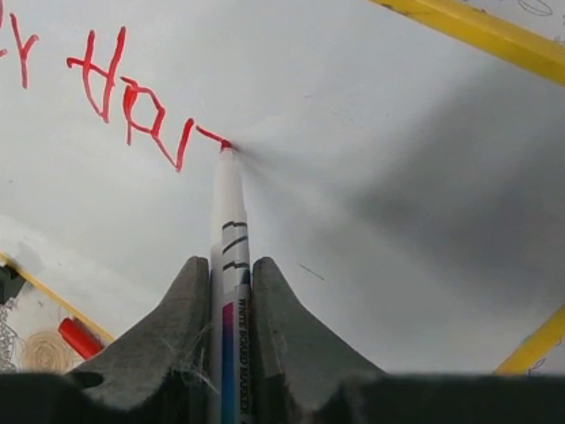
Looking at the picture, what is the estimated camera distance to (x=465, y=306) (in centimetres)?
17.8

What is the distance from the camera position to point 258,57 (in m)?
0.16

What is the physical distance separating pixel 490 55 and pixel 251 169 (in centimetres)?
8.6

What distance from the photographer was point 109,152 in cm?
23.1

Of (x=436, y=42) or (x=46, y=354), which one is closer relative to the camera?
(x=436, y=42)

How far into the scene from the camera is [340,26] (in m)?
0.14

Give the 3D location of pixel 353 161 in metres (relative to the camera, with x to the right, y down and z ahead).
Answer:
(0.019, -0.014, 0.166)

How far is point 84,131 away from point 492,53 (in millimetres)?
161

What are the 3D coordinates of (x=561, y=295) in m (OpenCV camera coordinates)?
(0.071, 0.021, 0.157)

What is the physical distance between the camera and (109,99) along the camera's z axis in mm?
209

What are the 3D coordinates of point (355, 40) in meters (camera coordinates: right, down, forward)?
(0.017, -0.041, 0.141)

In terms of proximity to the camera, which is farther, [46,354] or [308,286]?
[46,354]

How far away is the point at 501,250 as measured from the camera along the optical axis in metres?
0.16

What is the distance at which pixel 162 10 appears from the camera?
168 mm

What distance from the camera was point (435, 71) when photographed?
0.14 meters

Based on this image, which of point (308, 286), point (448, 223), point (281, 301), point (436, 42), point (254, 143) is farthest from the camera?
point (308, 286)

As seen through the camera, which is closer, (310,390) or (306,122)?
(310,390)

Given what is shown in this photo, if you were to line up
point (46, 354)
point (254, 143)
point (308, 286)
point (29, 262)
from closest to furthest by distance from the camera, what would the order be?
point (254, 143), point (308, 286), point (29, 262), point (46, 354)

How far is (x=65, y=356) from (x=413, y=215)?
1.005 feet

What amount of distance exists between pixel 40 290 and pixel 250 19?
313 mm

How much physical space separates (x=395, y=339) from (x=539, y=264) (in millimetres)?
65

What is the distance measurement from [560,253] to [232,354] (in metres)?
0.09

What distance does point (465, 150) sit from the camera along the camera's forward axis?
0.14 metres
